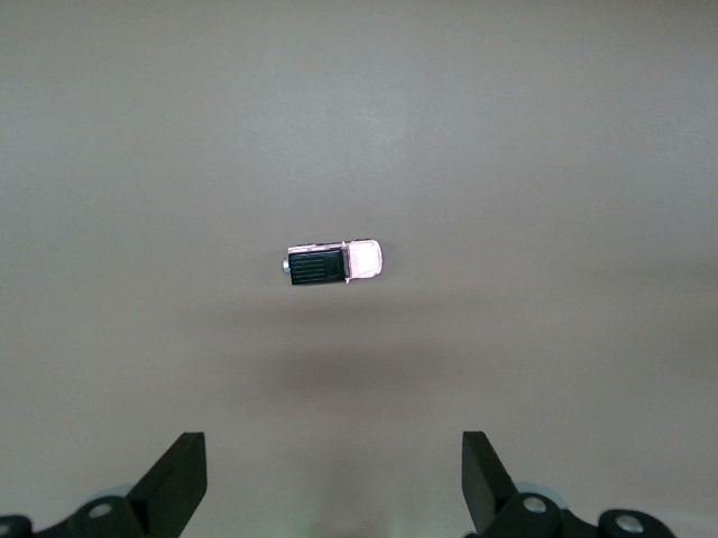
### Out of the surface at (686, 485) and the surface at (17, 103), which one is the farther away?
surface at (686, 485)

### In this image, is the surface at (333, 85) over 80 cm away from the camera? Reply YES or NO.
NO

### Please verify whether the lens is less than 38 cm from the surface at (421, 53). Reply YES or NO.
NO

### How far back from the lens is the surface at (439, 309), in cm?
62.9

### Any idea how far the surface at (439, 309) is from the surface at (51, 351), in cm?
57.2

### Give the depth of the surface at (51, 351) relative to the camera. Give it in cm.
63.3

